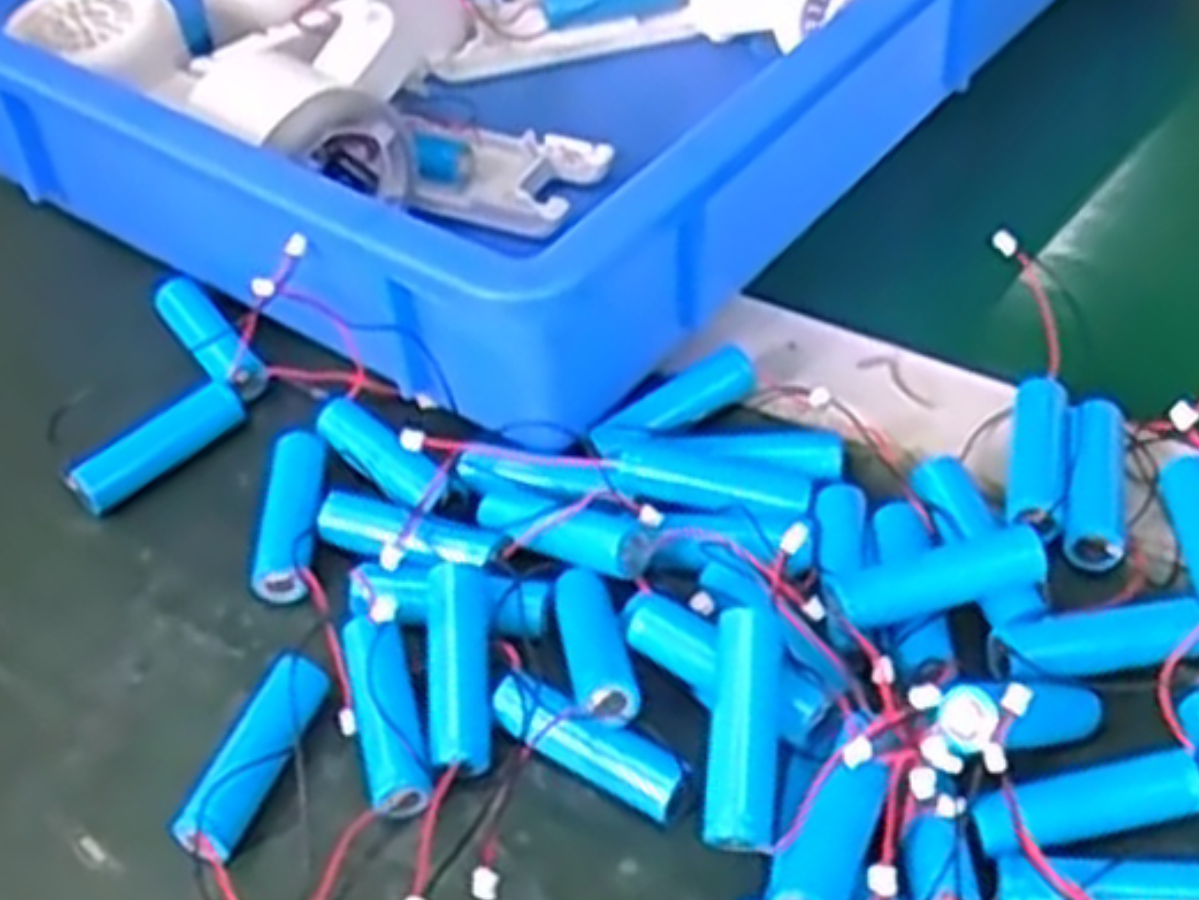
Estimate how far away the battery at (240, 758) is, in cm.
38.0
